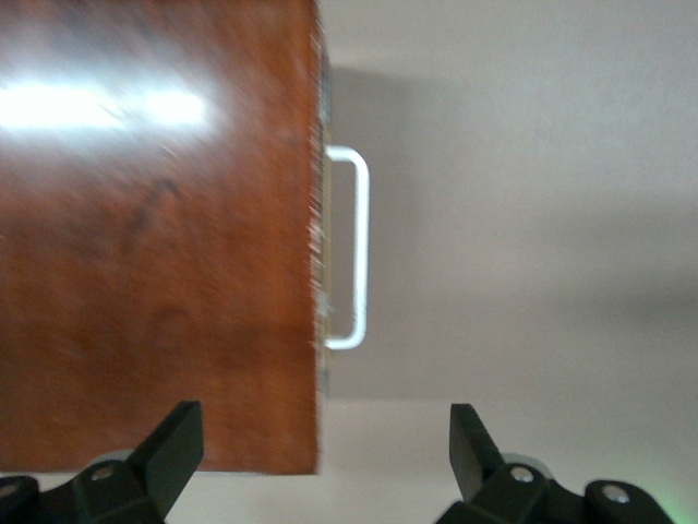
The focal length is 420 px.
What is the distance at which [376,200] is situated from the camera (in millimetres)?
492

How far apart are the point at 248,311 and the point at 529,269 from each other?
359 millimetres

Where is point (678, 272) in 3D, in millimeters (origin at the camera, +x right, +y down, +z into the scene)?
(401, 7, 514)

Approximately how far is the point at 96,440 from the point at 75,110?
9.58 inches

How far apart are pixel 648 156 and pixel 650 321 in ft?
0.669

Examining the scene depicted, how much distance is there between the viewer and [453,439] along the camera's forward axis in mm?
147

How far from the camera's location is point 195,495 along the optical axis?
1.926 ft

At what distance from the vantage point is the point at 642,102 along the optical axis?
18.48 inches

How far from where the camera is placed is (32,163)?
276 mm

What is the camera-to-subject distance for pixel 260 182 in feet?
0.916

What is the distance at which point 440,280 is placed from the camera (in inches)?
20.27

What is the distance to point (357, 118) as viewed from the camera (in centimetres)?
47.2

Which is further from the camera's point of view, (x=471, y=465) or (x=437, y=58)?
(x=437, y=58)

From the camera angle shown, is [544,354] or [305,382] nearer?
[305,382]

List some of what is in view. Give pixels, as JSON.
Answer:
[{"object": "handle", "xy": [361, 249]}]

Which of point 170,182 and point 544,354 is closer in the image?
point 170,182

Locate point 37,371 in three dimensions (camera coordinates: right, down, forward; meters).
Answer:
(-0.235, 0.078, 0.312)

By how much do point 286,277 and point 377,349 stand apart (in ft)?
0.886
